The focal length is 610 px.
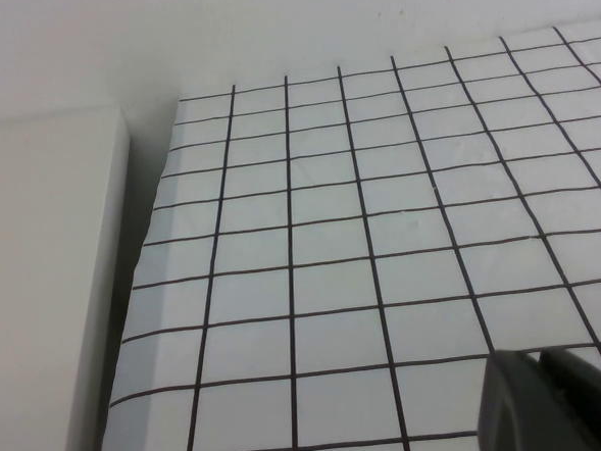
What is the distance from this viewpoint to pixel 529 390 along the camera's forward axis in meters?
0.093

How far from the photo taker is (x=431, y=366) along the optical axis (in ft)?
1.035

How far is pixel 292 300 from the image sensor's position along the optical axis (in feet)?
1.206

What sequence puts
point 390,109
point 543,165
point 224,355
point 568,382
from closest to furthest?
1. point 568,382
2. point 224,355
3. point 543,165
4. point 390,109

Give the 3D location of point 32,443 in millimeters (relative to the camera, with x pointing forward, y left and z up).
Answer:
(315, 138, -113)

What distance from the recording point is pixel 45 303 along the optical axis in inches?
15.72

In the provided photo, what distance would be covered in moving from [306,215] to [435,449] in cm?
19.3

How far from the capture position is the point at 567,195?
404mm

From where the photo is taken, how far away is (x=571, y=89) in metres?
0.501

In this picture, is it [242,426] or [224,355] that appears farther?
[224,355]

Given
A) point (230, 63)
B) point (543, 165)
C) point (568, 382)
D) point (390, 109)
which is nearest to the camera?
point (568, 382)

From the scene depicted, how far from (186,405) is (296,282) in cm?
10.2

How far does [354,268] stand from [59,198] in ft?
0.855

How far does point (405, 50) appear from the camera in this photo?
1.938 ft

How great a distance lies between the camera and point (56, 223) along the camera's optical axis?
0.469 metres

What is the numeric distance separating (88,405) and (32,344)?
5.8cm

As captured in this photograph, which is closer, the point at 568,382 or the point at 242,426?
the point at 568,382

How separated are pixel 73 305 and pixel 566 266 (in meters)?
0.300

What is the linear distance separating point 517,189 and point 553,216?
35 millimetres

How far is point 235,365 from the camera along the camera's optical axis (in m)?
0.335

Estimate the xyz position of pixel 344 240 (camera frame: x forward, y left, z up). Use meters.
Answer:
(0.403, -0.029, -0.010)

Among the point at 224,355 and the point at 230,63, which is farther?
the point at 230,63

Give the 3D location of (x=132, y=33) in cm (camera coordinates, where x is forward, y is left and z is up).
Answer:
(56.3, 15.2, 17.4)
